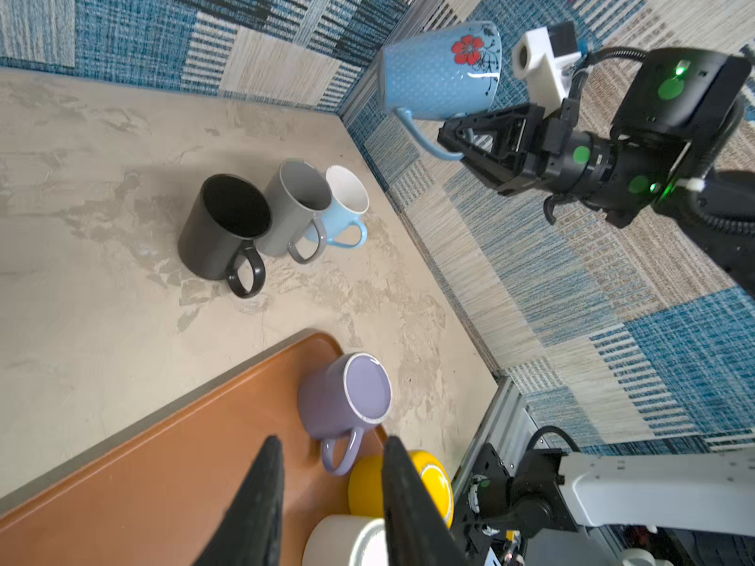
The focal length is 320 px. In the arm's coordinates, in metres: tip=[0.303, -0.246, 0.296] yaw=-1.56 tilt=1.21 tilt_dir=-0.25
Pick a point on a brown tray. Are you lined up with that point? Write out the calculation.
Brown tray: at (137, 510)
Spot straight below the gripper: (158, 511)
Error right in the image ~ -0.017 m
Error up in the image ~ 0.000 m
Image right, in the arm's axes = (cos(yaw), sin(yaw)) = (cos(-1.56), sin(-1.56)) = (0.011, -1.000)
Image up, in the arm's axes = (-sin(yaw), cos(yaw)) = (1.000, 0.011)
Move = error right * image right + error up * image up = -0.017 * (0.011, -1.000) + 0.000 * (1.000, 0.011) = (0.000, 0.017) m
New position = tip + move = (0.303, -0.246) + (0.000, 0.017) = (0.303, -0.229) m
Distance to move = sqrt(0.000**2 + 0.017**2) = 0.017 m
Lined up (within 0.02 m)? 0.017 < 0.02, so yes
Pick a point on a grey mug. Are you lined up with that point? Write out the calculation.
Grey mug: at (300, 185)
Spot straight below the gripper: (158, 511)
Error right in the image ~ 0.053 m
Error up in the image ~ 0.348 m
Image right, in the arm's axes = (cos(yaw), sin(yaw)) = (cos(-1.56), sin(-1.56)) = (0.011, -1.000)
Image up, in the arm's axes = (-sin(yaw), cos(yaw)) = (1.000, 0.011)
Move = error right * image right + error up * image up = 0.053 * (0.011, -1.000) + 0.348 * (1.000, 0.011) = (0.349, -0.049) m
New position = tip + move = (0.303, -0.246) + (0.349, -0.049) = (0.652, -0.295) m
Distance to move = sqrt(0.349**2 + (-0.049)**2) = 0.352 m
Lined up (within 0.02 m)? 0.352 >= 0.02, so no
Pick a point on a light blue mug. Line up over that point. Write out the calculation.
Light blue mug: at (439, 79)
Spot straight below the gripper: (158, 511)
Error right in the image ~ 0.087 m
Error up in the image ~ 0.293 m
Image right, in the arm's axes = (cos(yaw), sin(yaw)) = (cos(-1.56), sin(-1.56)) = (0.011, -1.000)
Image up, in the arm's axes = (-sin(yaw), cos(yaw)) = (1.000, 0.011)
Move = error right * image right + error up * image up = 0.087 * (0.011, -1.000) + 0.293 * (1.000, 0.011) = (0.294, -0.084) m
New position = tip + move = (0.303, -0.246) + (0.294, -0.084) = (0.597, -0.330) m
Distance to move = sqrt(0.294**2 + (-0.084)**2) = 0.306 m
Lined up before moving (within 0.02 m)? 0.306 >= 0.02, so no
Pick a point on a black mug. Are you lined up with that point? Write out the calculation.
Black mug: at (231, 211)
Spot straight below the gripper: (158, 511)
Error right in the image ~ -0.020 m (measured in the arm's xy plane; from this camera angle, the point appears right of the landing spot)
Error up in the image ~ 0.289 m
Image right, in the arm's axes = (cos(yaw), sin(yaw)) = (cos(-1.56), sin(-1.56)) = (0.011, -1.000)
Image up, in the arm's axes = (-sin(yaw), cos(yaw)) = (1.000, 0.011)
Move = error right * image right + error up * image up = -0.020 * (0.011, -1.000) + 0.289 * (1.000, 0.011) = (0.289, 0.023) m
New position = tip + move = (0.303, -0.246) + (0.289, 0.023) = (0.592, -0.223) m
Distance to move = sqrt(0.289**2 + 0.023**2) = 0.290 m
Lined up (within 0.02 m)? 0.290 >= 0.02, so no
